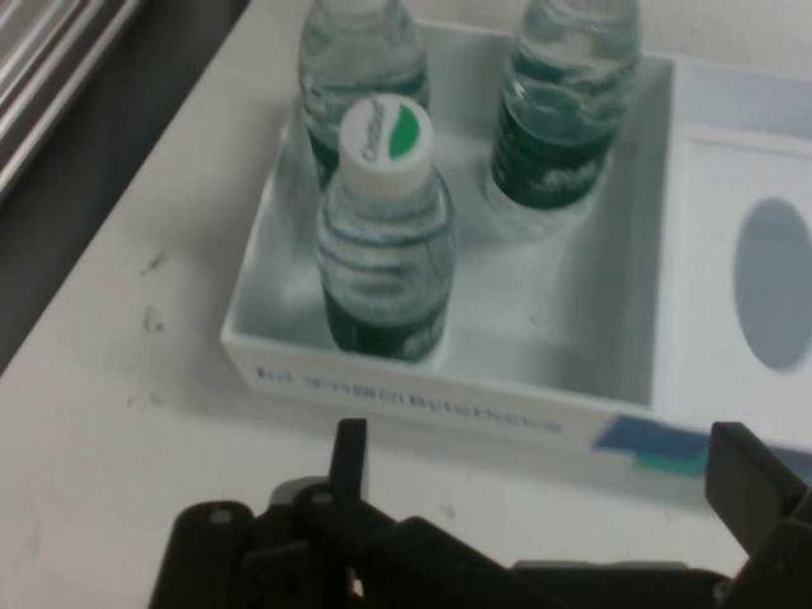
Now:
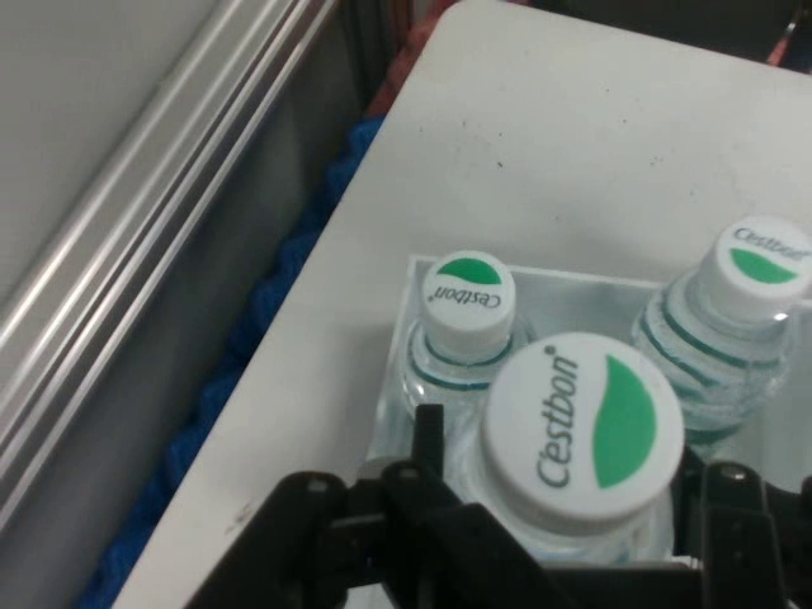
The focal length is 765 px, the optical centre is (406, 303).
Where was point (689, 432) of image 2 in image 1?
[561, 144]
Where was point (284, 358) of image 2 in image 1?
[202, 127]
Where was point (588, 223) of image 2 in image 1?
[497, 18]
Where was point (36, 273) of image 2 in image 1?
out of view
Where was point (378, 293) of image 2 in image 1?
[295, 73]
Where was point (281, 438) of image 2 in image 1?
[196, 196]
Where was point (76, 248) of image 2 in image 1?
out of view
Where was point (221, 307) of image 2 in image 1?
[149, 148]
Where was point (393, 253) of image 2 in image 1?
hidden
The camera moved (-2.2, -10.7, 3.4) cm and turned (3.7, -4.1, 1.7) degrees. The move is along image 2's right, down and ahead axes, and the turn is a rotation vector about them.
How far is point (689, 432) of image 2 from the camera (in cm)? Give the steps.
Same point in image 1: (561, 144)
Lens distortion: small
Without the rotation = (561, 144) rotated by (-3.7, 4.1, -1.7) degrees = (613, 187)
Shift in y = 187 − 432 = -245 px
Pixels from centre = 187 − 303 = -116 px
Depth = (focal length × move down − pixels from centre × move ahead) / shift = (765 × (-10.7) − (-116) × 3.4) / (-245) = (-8185.5 − (-394.4)) / (-245) = -7791.1 / (-245) = 31.8 cm
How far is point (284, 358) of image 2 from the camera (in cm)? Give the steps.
Same point in image 1: (202, 127)
Lens distortion: small
Without the rotation = (202, 127) rotated by (-3.7, 4.1, -1.7) degrees = (258, 186)
Shift in y = 186 − 358 = -172 px
Pixels from centre = 186 − 303 = -117 px
Depth = (focal length × move down − pixels from centre × move ahead) / shift = (765 × (-10.7) − (-117) × 3.4) / (-172) = (-8185.5 − (-397.8)) / (-172) = -7787.7 / (-172) = 45.3 cm
